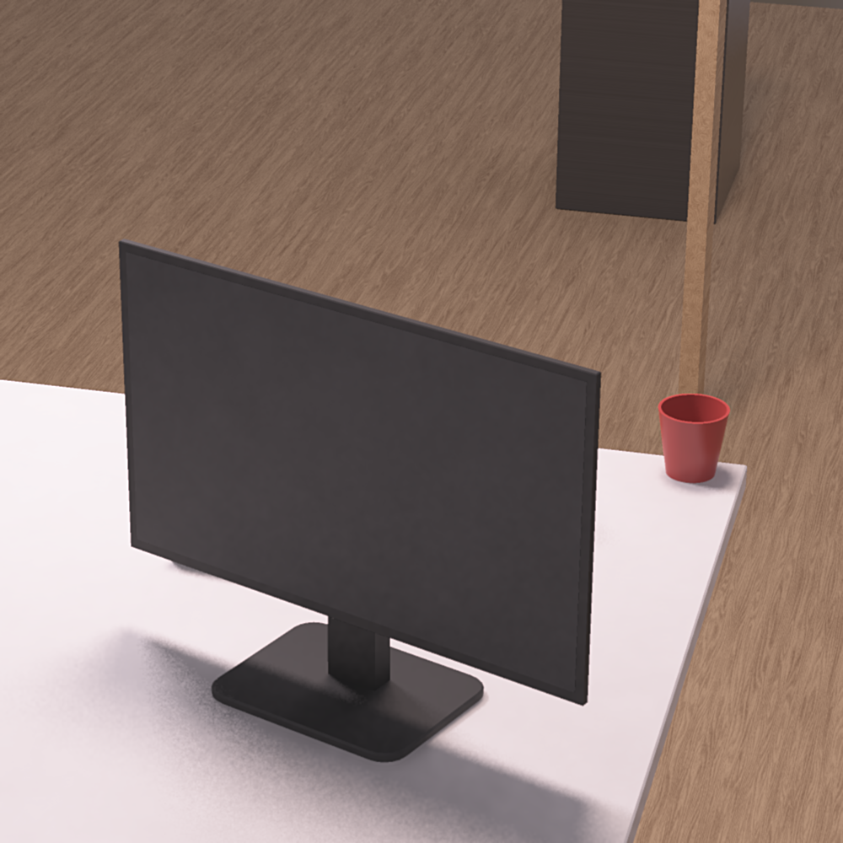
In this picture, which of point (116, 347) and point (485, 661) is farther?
point (116, 347)

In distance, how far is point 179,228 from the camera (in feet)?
18.856

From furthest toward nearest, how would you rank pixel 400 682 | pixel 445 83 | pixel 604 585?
pixel 445 83
pixel 604 585
pixel 400 682

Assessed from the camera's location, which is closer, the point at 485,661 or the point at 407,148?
the point at 485,661

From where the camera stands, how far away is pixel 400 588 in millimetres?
2503

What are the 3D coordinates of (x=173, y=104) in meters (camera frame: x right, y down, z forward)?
(-0.585, -0.747, 6.473)

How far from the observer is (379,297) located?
541.7 centimetres

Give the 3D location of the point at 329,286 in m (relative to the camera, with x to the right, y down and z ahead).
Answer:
(-0.184, -0.269, 5.465)

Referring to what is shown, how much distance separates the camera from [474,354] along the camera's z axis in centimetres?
235.8

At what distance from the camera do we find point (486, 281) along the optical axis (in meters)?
5.498

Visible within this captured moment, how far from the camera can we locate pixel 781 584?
4.357 metres

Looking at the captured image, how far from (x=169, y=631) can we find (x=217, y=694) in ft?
0.476

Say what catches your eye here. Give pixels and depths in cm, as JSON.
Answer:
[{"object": "monitor", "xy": [362, 496], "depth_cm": 249.1}]

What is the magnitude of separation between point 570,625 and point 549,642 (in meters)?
0.032

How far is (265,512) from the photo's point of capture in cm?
256.8

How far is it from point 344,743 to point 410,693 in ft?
0.348

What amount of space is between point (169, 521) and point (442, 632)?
31.9 centimetres

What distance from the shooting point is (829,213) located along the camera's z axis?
586.1 centimetres
